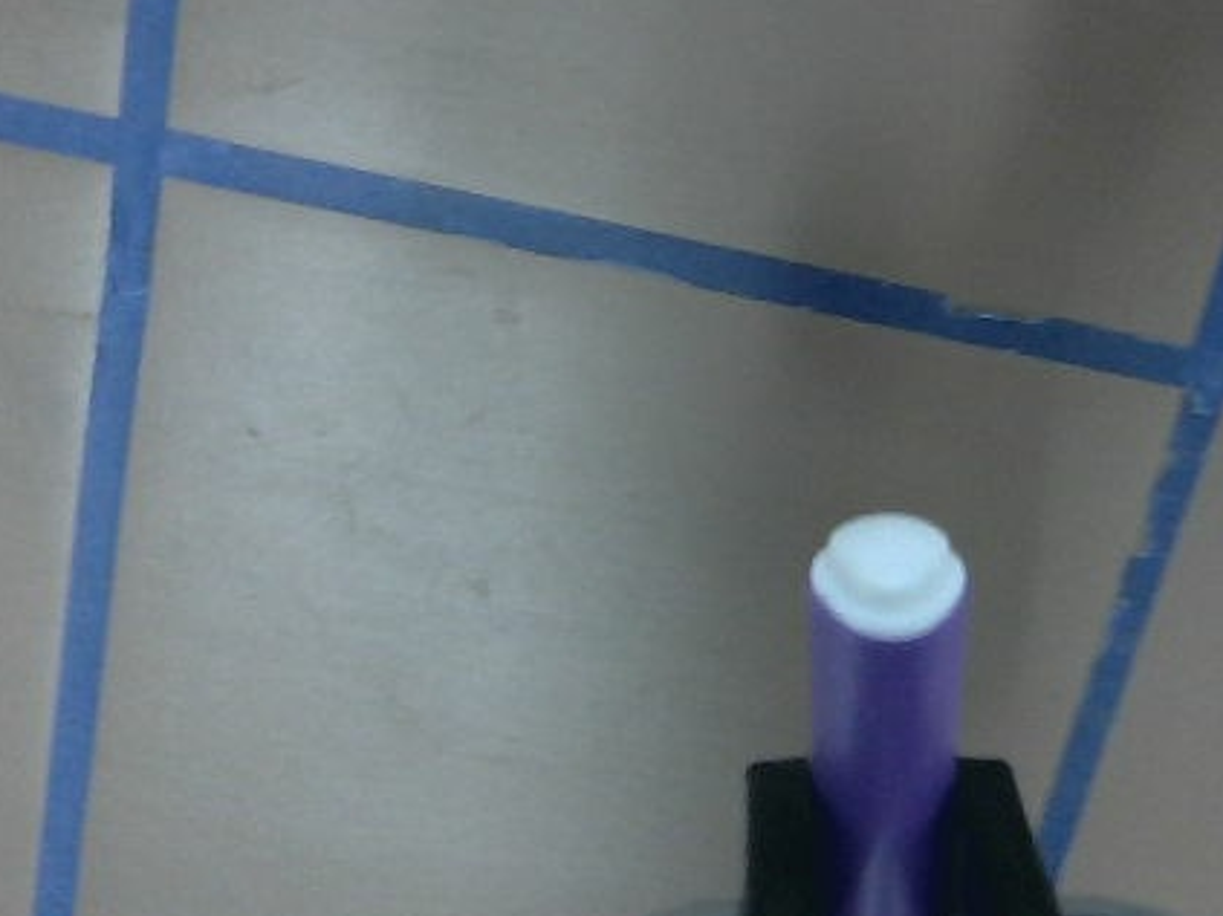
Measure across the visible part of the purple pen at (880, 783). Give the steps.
True size ≈ 1.4 cm
Opposite edges: (816, 783), (949, 783)
Apparent size = 949 − 816 = 133 px
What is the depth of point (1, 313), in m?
0.294
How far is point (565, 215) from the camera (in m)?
0.291
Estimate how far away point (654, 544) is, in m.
0.313
